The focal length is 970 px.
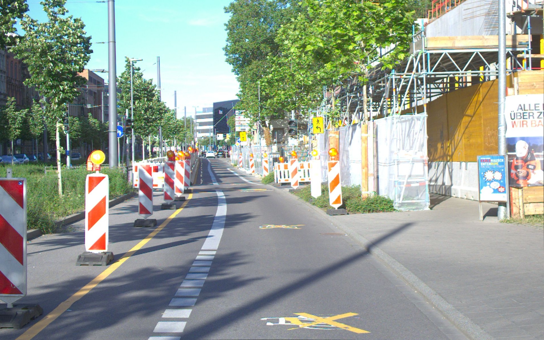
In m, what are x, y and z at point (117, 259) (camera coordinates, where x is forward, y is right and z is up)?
(13.24, -2.09, -1.26)

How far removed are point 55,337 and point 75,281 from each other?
10.5 ft

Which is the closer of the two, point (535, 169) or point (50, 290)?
point (50, 290)

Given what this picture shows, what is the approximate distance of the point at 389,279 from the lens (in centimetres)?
1168

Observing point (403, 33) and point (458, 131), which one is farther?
point (458, 131)

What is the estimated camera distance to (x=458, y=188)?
28145 millimetres

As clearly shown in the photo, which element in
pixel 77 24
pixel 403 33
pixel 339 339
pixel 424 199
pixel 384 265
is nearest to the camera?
pixel 339 339

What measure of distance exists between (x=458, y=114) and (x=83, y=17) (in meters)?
11.3

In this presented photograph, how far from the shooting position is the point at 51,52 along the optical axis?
2731 cm

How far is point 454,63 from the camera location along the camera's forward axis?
1015 inches

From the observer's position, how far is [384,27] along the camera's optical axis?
79.6ft

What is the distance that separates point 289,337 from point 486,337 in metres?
1.58

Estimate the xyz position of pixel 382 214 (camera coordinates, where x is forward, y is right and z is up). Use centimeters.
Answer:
(2181, 253, -108)

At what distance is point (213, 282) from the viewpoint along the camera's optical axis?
1125 cm

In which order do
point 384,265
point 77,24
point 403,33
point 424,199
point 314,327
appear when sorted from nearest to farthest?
1. point 314,327
2. point 384,265
3. point 424,199
4. point 403,33
5. point 77,24

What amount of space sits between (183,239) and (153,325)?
26.7ft

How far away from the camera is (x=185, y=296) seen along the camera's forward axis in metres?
10.1

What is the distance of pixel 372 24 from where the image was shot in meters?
24.5

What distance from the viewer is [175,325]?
836 cm

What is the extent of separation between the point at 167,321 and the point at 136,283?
259 cm

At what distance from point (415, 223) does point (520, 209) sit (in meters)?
2.02

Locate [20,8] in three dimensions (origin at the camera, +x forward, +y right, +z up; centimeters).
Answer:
(1786, -459, 288)
